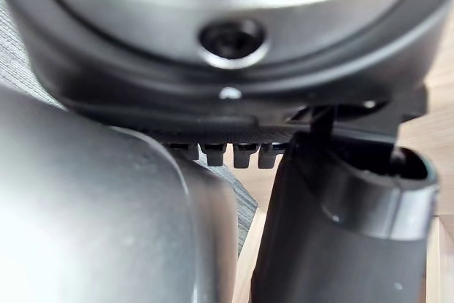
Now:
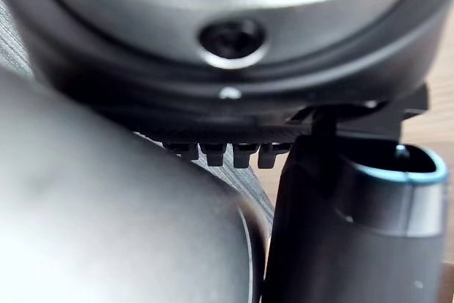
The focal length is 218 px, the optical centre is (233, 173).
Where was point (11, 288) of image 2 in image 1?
out of view
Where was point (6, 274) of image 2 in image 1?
out of view
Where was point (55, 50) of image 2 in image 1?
on the gripper
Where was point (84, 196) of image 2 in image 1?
out of view
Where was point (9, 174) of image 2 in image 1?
out of view
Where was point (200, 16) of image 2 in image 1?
moved
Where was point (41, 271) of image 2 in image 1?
out of view
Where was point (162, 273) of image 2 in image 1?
out of view
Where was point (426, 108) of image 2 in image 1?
on the gripper
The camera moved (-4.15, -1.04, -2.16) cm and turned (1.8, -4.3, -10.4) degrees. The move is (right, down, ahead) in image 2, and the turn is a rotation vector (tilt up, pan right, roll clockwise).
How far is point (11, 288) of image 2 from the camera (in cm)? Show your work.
Same point in image 1: out of view, so can't triangulate
Depth by eye ~ 3.3 cm
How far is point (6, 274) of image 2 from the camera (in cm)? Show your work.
Same point in image 1: out of view, so can't triangulate
Depth by eye ~ 3.3 cm
